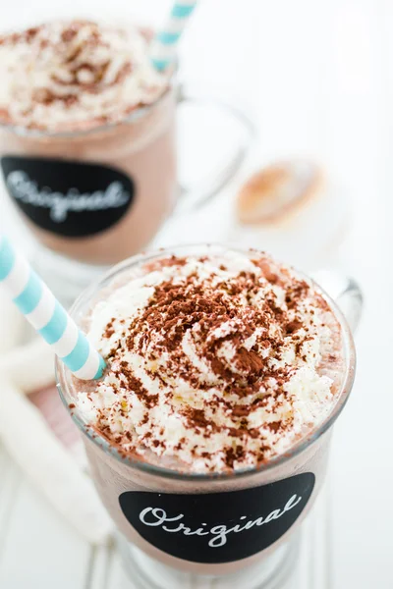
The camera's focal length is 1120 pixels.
**The mug rim located at [202, 476] — how wide is it in reality?**
3.3 inches

**Tell me the width of the hot chocolate drink located at [209, 402] in the real world.**
3.3 inches

